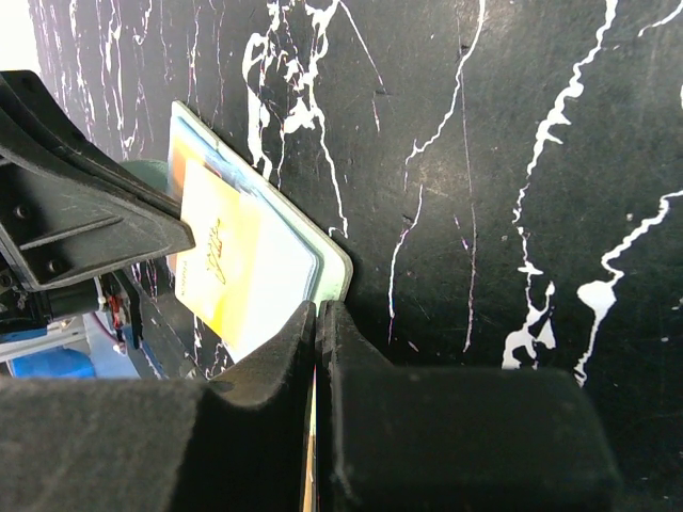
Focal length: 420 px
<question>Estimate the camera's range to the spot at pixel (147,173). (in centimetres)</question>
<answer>Roughly 25.7 cm.</answer>
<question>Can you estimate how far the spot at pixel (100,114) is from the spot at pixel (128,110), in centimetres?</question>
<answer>Roughly 8.6 cm.</answer>
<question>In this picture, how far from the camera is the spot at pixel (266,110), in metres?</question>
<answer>Roughly 0.167 m.</answer>
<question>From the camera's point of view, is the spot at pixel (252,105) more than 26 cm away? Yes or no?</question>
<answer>No.</answer>
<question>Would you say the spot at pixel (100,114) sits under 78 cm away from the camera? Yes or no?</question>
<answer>Yes.</answer>
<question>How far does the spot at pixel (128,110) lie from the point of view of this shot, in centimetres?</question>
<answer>Roughly 30.2 cm.</answer>
